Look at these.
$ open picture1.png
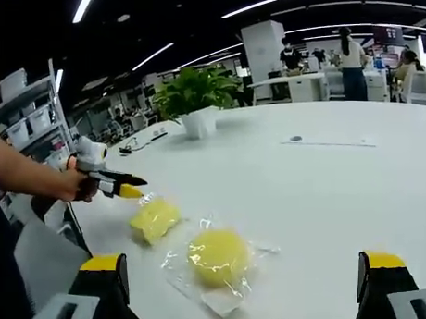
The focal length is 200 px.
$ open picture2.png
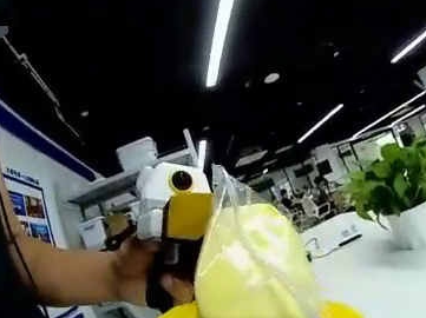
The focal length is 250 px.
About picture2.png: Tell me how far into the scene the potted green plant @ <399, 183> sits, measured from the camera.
0.495 meters

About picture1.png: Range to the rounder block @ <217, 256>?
0.222 meters

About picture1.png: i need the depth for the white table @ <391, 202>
0.220 meters

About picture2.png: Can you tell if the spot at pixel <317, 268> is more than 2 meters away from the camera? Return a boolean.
false

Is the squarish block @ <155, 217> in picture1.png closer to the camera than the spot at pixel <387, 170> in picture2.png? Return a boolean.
true

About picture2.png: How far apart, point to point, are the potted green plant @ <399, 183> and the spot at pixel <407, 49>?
4.219 meters

